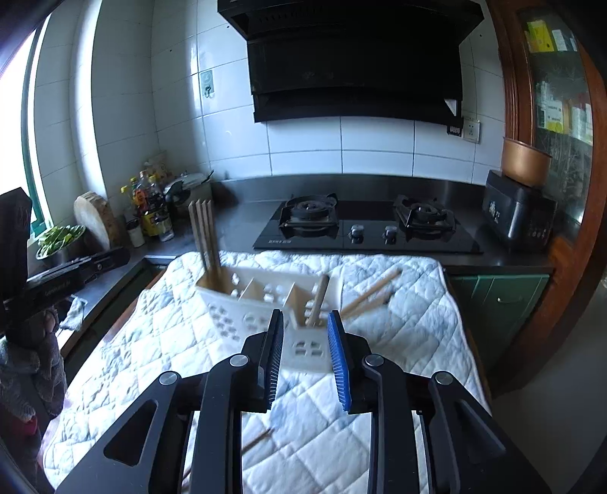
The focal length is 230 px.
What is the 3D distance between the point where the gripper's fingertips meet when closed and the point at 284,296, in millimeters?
203

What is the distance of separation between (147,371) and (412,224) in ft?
2.784

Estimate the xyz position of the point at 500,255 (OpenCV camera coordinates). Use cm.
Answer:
(65.7, -1.2, 57.0)

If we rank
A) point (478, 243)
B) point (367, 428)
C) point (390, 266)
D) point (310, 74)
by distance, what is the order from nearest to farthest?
point (367, 428) < point (390, 266) < point (478, 243) < point (310, 74)

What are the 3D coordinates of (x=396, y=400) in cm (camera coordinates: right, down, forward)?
(2.9, 4.4, 5.8)

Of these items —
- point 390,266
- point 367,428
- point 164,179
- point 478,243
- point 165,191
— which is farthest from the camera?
point 164,179

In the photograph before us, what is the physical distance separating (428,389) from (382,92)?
0.998 m

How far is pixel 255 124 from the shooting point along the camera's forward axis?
36.54 inches

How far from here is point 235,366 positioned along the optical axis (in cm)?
7.3

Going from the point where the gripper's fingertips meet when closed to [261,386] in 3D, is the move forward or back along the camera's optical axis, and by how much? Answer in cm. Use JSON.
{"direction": "back", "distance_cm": 6.1}

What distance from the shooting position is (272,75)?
71.9cm

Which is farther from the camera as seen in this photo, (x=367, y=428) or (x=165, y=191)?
(x=165, y=191)

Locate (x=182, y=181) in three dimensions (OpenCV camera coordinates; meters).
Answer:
(-0.531, -0.339, 0.894)

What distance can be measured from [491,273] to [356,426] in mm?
620

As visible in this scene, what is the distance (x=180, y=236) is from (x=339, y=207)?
0.664 metres

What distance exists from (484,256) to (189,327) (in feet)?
2.712

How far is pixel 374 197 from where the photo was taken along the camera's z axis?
100.3 centimetres

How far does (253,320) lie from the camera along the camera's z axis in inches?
11.13

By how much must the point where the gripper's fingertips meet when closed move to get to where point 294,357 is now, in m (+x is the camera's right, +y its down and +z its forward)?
(-0.012, 0.102, 0.180)

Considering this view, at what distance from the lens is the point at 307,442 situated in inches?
9.07

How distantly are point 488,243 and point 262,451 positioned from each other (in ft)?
2.824

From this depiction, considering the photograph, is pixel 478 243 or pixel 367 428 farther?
pixel 478 243

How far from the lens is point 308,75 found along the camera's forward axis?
0.705 metres

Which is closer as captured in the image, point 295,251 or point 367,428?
point 367,428

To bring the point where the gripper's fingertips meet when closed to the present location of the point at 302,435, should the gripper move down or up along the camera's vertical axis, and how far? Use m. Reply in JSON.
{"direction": "down", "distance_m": 0.192}

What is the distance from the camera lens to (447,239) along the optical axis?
2.195 feet

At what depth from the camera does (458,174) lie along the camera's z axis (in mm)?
877
